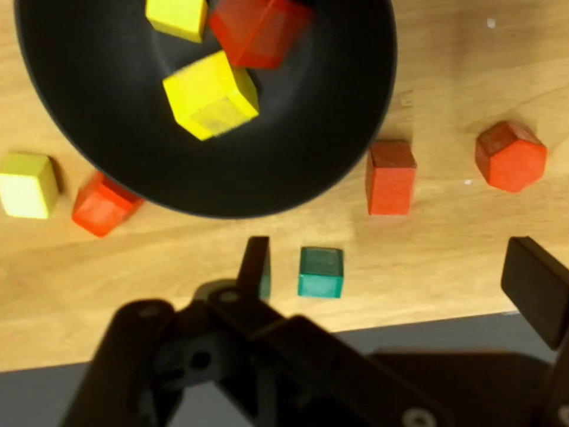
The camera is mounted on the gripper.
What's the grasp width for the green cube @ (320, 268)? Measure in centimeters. 3.3 centimeters
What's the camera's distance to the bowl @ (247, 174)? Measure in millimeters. 262 millimeters
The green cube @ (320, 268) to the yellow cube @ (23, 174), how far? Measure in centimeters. 20.9 centimeters
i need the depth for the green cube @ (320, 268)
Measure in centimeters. 32.8 centimeters
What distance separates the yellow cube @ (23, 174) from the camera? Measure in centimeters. 28.0 centimeters
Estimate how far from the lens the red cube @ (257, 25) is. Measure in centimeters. 21.4 centimeters
